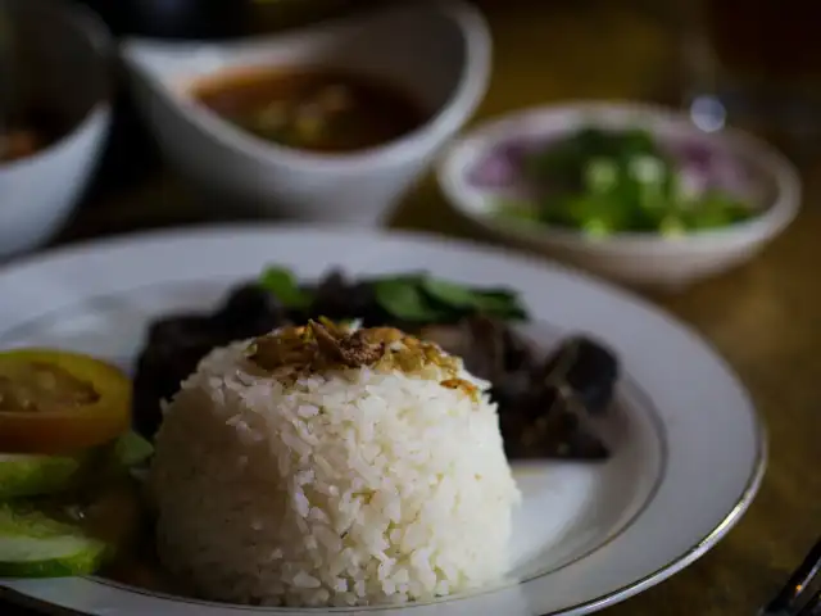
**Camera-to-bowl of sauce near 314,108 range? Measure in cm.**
61.6 centimetres

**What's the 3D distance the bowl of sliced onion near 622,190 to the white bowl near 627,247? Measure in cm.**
5.5 centimetres

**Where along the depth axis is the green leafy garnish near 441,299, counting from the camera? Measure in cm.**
49.8 centimetres

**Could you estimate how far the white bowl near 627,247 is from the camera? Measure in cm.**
56.3 centimetres

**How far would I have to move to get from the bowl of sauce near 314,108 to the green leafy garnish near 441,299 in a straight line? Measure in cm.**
14.2 centimetres

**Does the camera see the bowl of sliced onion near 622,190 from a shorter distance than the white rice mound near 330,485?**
no

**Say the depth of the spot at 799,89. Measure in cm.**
74.1 centimetres

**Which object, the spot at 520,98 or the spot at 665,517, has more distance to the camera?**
the spot at 520,98

